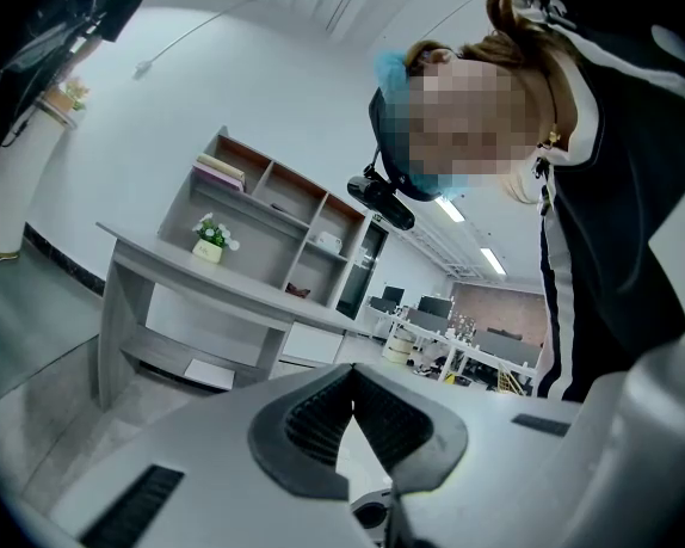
Tell me which of the spot at pixel (296, 127) and the spot at pixel (316, 325) is more distant from the lens.
the spot at pixel (296, 127)
Given 2 m, is the spot at pixel (334, 191) nearer the camera than that?
yep
Tell me the distance from the camera to the spot at pixel (383, 359). Measure in metres.
roughly 2.93 m
Camera distance of the spot at pixel (500, 342), in metres?
roughly 1.58 m
The spot at pixel (488, 213) is how far from the camera, in metres?
roughly 2.36 m
How far does the spot at pixel (442, 367) lie from the point of view of this shot, in metres?
roughly 2.69 m
